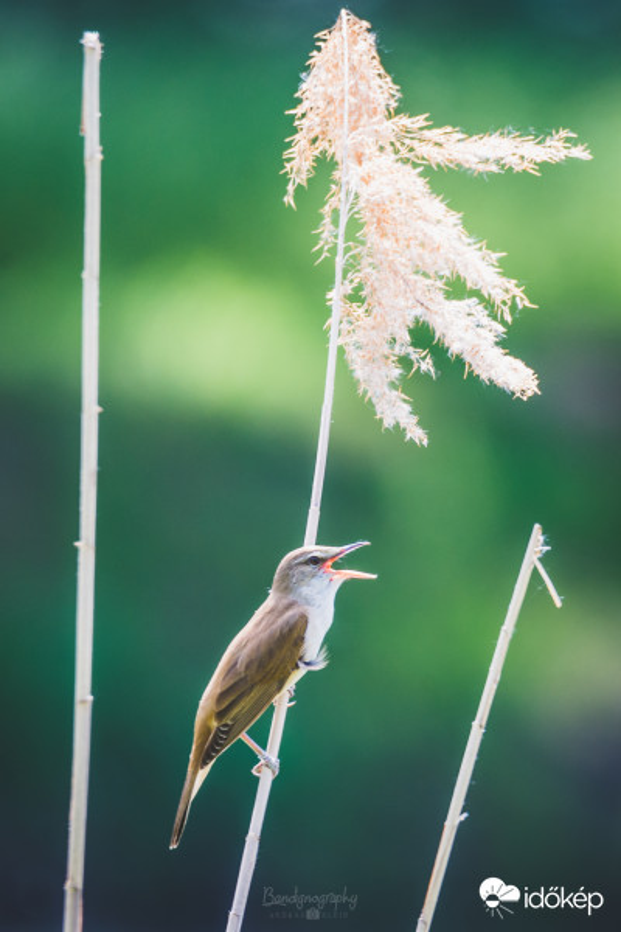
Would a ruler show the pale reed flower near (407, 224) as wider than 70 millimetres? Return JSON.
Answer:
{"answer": true}
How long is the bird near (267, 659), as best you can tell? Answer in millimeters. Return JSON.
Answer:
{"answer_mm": 188}
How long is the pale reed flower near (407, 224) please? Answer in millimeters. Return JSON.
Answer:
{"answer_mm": 216}
